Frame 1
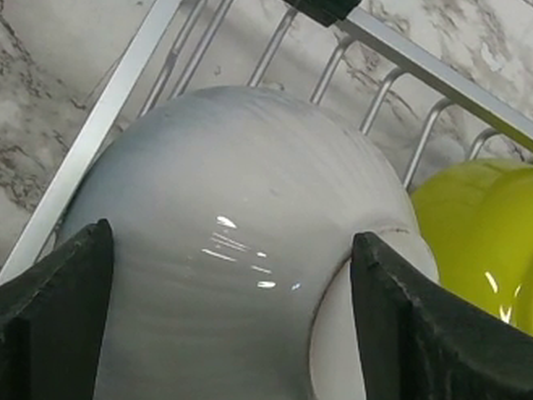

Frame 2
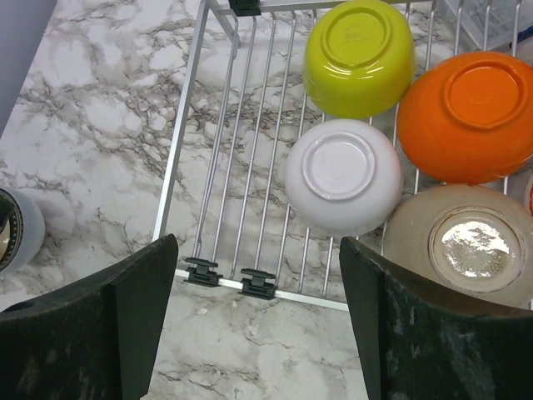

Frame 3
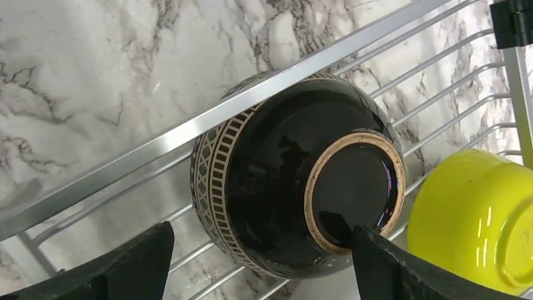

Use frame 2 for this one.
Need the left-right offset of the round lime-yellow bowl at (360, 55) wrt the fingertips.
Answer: right by 86 mm
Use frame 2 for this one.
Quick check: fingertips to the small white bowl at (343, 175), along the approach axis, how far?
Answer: about 108 mm
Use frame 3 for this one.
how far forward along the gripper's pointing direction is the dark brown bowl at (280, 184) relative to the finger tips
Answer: about 8 mm
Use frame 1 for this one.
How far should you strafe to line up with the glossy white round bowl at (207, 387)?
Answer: left by 7 mm
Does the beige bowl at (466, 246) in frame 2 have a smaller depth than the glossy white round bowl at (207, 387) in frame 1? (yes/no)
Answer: no
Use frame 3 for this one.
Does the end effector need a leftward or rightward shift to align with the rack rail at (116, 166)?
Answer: left
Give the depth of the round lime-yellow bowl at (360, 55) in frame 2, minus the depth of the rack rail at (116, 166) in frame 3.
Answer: 166 mm
